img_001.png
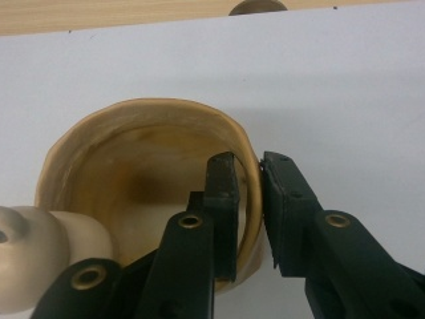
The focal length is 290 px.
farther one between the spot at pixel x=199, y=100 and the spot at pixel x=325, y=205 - the spot at pixel x=199, y=100
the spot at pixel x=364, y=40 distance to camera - 17 centimeters
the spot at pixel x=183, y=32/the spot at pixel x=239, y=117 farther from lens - the spot at pixel x=183, y=32
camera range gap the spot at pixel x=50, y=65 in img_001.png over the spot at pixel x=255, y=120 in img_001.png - 5 centimeters
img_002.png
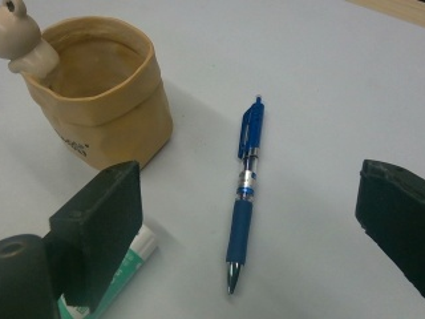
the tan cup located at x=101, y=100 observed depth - 14 centimeters
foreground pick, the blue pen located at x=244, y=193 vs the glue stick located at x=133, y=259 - the glue stick
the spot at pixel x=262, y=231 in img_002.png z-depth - 18 centimeters
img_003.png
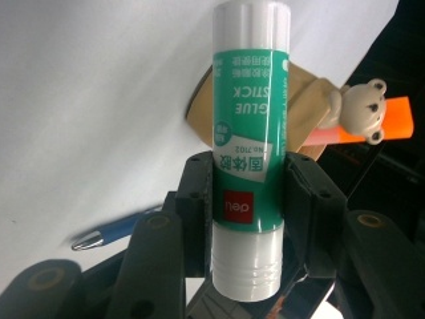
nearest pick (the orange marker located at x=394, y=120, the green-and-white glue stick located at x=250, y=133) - the green-and-white glue stick
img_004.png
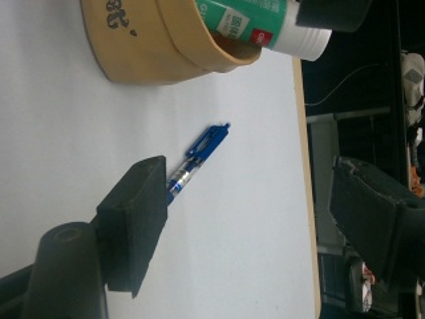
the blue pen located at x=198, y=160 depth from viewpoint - 22 centimeters
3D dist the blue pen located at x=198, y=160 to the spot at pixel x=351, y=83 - 155 centimeters
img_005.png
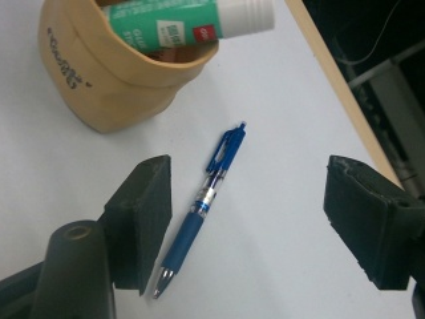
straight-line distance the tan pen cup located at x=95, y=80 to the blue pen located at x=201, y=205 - 10 centimeters
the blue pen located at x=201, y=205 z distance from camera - 19 centimeters
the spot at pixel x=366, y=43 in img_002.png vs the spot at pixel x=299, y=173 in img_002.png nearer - the spot at pixel x=299, y=173 in img_002.png
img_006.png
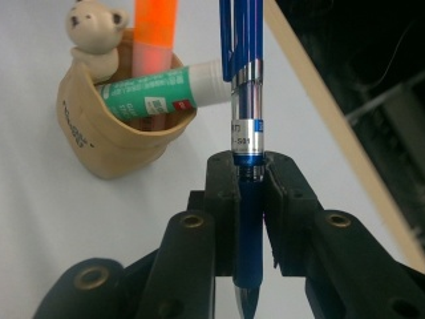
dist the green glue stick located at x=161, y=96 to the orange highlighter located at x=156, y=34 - 4 centimeters
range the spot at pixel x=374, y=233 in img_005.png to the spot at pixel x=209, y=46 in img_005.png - 12 centimeters
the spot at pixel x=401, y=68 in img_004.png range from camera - 98 centimeters
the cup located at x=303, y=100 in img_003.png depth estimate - 15 centimeters
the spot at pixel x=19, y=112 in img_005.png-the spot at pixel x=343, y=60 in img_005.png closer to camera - the spot at pixel x=19, y=112 in img_005.png
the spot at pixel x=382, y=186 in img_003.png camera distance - 162 centimeters
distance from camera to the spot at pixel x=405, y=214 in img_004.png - 6 centimeters
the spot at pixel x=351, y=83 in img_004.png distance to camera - 151 centimeters
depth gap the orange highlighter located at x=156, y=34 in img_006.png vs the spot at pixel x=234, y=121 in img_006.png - 9 centimeters
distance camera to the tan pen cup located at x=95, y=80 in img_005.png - 14 centimeters
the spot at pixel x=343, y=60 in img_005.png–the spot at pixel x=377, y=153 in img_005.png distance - 133 centimeters
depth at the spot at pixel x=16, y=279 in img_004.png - 6 centimeters
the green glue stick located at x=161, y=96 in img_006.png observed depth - 17 centimeters
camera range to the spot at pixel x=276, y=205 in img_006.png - 8 centimeters
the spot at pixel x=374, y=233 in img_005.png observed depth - 7 centimeters
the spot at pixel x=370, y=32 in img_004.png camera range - 144 centimeters
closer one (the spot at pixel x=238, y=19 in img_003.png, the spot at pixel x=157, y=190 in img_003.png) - the spot at pixel x=238, y=19 in img_003.png
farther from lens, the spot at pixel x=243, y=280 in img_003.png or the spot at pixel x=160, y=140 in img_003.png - the spot at pixel x=160, y=140 in img_003.png
